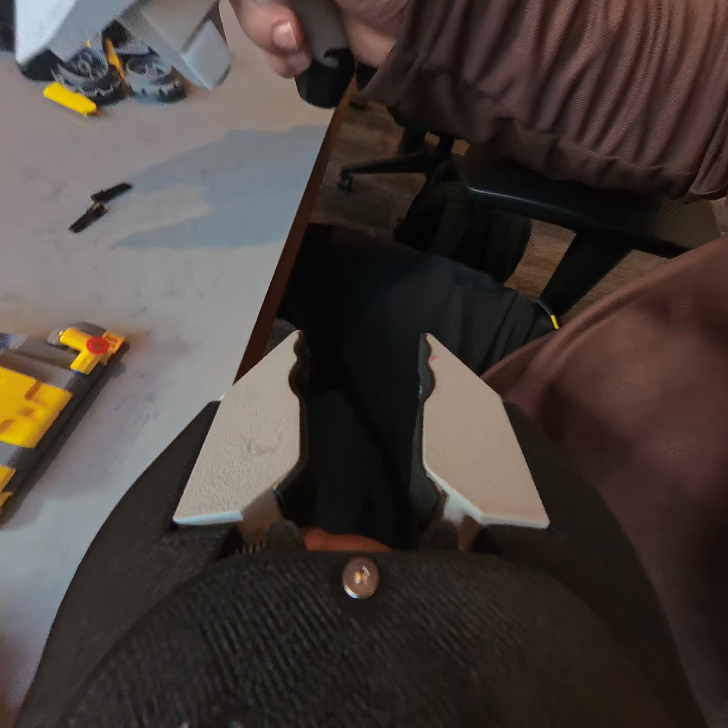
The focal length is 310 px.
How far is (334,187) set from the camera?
3.996 feet

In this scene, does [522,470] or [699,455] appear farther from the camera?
[699,455]

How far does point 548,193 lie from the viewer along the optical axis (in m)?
0.255

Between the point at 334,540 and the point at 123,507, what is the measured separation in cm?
6.1

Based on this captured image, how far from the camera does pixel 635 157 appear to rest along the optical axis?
0.720 ft

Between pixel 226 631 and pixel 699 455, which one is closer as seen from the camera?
pixel 226 631

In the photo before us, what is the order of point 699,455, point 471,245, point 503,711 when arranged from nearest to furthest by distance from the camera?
1. point 503,711
2. point 699,455
3. point 471,245

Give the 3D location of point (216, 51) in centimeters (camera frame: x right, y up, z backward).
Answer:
(-6.9, 14.6, -14.3)

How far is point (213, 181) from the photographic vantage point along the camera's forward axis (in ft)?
0.694

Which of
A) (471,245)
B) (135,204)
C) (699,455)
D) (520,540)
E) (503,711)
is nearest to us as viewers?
(503,711)

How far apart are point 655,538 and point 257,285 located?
0.213m

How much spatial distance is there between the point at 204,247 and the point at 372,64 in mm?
160

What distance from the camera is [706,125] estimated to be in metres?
0.200

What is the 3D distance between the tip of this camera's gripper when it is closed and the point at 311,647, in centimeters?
12.3

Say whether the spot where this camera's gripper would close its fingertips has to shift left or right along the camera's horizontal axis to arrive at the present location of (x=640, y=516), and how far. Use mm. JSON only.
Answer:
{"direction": "right", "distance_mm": 104}

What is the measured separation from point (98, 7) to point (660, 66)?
0.956 ft

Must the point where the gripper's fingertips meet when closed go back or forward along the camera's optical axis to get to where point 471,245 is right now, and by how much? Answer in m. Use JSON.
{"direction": "forward", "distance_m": 0.538}

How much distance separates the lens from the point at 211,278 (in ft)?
0.589

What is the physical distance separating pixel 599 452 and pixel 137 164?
0.322 metres

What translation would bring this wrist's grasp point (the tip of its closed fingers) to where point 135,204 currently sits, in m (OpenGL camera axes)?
(-0.144, 0.086, -0.041)

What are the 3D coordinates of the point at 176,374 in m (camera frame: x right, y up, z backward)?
(-0.094, -0.005, -0.153)

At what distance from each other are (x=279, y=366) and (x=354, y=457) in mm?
190

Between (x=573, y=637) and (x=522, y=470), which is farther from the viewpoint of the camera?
(x=522, y=470)

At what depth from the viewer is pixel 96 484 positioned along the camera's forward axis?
0.424 ft

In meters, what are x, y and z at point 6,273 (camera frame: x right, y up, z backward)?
(-0.189, 0.048, -0.162)

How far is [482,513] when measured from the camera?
0.063 metres

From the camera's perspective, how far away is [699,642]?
0.299 ft
